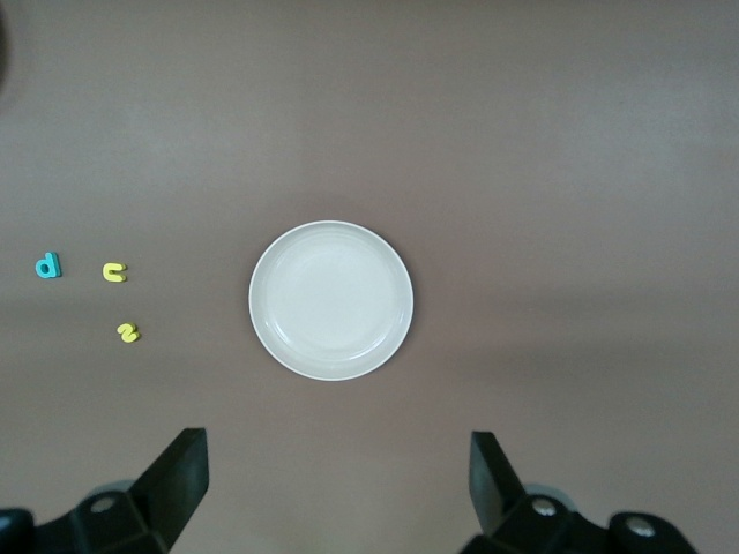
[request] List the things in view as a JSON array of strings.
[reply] ["round white plate", "blue letter", "yellow letter", "yellow letter", "black gripper fingers"]
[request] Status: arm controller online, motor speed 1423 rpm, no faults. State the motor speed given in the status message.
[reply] The motor speed is 1423 rpm.
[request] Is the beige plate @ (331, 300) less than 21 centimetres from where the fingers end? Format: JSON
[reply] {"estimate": false}
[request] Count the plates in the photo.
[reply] One plate
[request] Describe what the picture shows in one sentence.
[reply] A round white plate sits on a plain greyish-brown surface with three small colourful letter shapes to its left and two black gripper fingers at the bottom edge.
